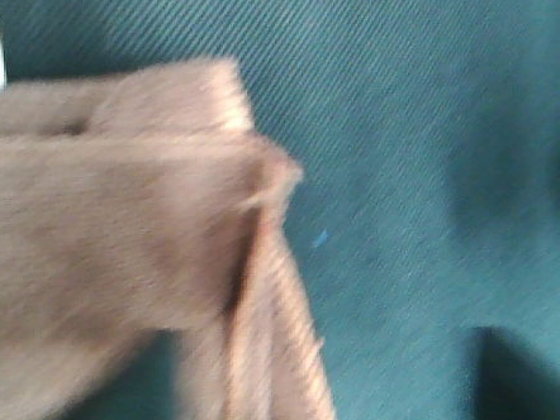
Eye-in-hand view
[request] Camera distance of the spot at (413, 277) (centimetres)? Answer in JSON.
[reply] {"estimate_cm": 22.0}
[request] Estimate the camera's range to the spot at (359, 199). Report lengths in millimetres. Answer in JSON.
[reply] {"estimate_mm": 210}
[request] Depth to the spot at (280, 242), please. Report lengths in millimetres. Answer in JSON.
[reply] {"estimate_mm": 193}
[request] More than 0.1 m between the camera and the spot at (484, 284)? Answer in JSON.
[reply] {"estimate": true}
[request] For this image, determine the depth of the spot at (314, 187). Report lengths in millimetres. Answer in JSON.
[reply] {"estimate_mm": 201}
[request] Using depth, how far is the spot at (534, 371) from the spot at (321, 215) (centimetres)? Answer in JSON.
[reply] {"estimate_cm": 10.8}
